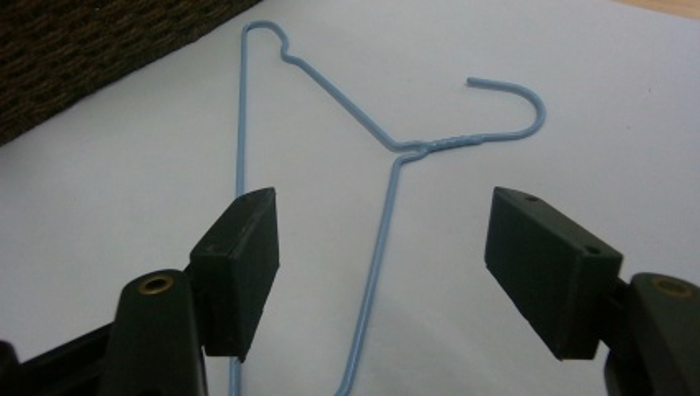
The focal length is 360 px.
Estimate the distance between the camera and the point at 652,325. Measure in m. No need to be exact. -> 0.06 m
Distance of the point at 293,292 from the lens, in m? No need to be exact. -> 0.18 m
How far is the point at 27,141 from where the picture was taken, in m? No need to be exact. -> 0.29 m
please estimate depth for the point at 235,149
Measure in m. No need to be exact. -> 0.25 m
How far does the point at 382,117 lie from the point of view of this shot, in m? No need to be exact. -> 0.25 m
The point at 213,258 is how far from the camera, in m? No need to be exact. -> 0.07 m
